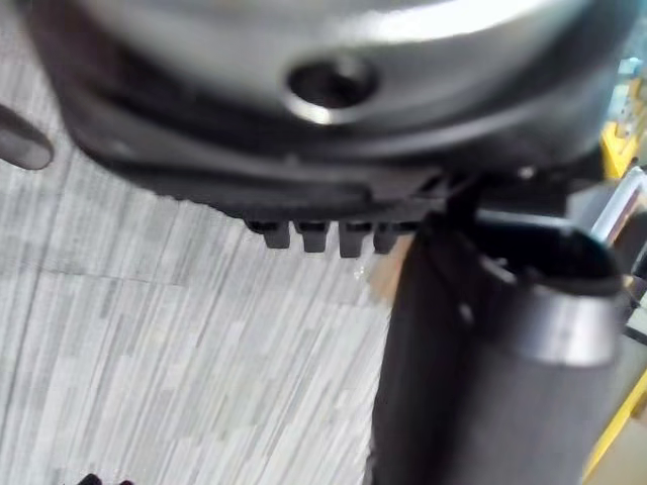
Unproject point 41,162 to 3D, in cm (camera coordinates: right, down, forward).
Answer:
(-51.5, -16.8, 52.0)

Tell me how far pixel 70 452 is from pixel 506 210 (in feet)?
3.70

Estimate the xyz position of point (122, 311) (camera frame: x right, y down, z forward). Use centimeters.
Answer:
(-48.7, 12.2, 68.7)

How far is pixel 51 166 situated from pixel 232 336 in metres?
0.55

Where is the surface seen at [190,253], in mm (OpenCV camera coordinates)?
(-339, -12, 699)

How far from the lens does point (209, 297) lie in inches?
30.19

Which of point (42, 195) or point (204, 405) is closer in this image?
point (42, 195)

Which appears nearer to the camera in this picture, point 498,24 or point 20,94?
point 498,24

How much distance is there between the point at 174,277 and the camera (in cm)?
70.6

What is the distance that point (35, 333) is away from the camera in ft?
2.06

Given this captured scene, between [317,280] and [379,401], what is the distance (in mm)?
851

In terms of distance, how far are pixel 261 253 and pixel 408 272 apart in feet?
2.47

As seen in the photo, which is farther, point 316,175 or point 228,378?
point 228,378

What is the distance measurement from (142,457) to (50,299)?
1.825ft

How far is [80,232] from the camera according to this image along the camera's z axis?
1.946 ft

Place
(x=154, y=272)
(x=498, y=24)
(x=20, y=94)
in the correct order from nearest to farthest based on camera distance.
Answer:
1. (x=498, y=24)
2. (x=20, y=94)
3. (x=154, y=272)

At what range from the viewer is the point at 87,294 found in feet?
2.11

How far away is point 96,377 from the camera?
720mm

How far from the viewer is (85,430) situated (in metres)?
0.76

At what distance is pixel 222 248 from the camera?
2.391 ft

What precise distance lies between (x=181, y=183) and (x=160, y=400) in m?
0.98

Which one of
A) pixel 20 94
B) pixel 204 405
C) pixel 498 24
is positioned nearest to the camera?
pixel 498 24

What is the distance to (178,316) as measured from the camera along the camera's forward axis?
751 mm
